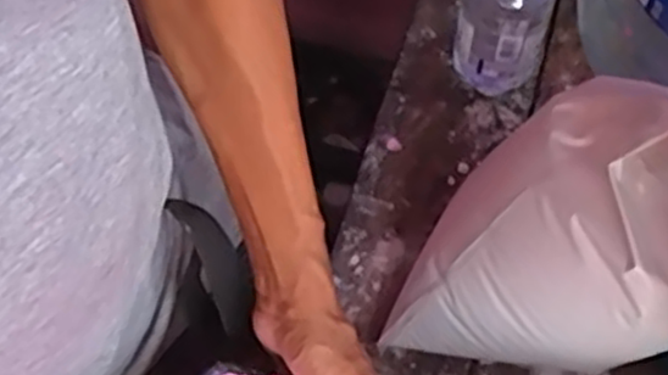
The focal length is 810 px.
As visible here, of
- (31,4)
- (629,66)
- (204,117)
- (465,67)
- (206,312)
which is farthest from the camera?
(465,67)

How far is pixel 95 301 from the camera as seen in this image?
0.383m

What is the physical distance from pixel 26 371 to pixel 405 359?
27.0cm

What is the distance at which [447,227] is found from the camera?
557mm

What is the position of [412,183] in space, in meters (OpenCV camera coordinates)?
(0.062, -0.003, 0.630)

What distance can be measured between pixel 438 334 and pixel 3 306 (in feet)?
0.964

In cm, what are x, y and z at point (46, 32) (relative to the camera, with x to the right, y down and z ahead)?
(-10.4, -5.7, 31.6)

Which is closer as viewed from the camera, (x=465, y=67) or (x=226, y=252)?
(x=226, y=252)

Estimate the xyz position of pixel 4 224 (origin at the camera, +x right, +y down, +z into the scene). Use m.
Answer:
(-0.122, 0.014, 0.326)

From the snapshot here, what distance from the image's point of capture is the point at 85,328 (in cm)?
39.0

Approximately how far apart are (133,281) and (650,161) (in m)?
0.305

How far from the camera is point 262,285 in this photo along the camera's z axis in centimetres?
46.8

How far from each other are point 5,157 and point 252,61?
5.45 inches

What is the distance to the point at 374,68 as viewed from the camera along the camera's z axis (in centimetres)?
150.4

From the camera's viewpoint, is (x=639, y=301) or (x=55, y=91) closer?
(x=55, y=91)

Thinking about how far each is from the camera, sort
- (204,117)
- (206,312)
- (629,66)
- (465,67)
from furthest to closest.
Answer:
(465,67)
(629,66)
(206,312)
(204,117)

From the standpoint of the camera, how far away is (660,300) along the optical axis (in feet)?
1.511

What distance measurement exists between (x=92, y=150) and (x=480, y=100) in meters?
0.373

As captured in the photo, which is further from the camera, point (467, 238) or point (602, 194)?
point (467, 238)

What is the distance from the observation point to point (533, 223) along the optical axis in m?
0.504

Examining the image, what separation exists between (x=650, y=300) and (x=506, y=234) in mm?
101

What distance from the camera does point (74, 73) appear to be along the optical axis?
33.0cm

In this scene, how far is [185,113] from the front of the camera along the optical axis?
0.509 meters
